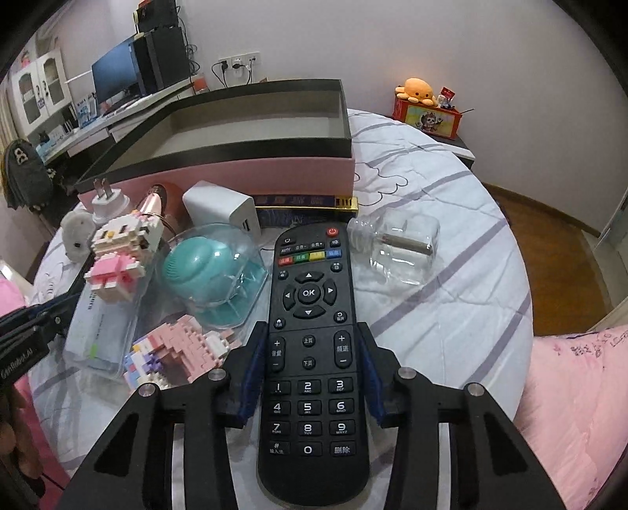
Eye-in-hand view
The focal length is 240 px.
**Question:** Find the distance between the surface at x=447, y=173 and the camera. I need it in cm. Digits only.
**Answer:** 21

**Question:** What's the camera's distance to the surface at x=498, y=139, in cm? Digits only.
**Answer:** 101

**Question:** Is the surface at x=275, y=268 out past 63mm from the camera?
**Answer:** Yes

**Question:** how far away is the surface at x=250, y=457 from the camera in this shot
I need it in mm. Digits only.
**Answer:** 84

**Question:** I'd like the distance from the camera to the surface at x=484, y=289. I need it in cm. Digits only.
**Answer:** 13

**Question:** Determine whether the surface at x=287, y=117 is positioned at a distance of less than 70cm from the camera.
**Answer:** Yes

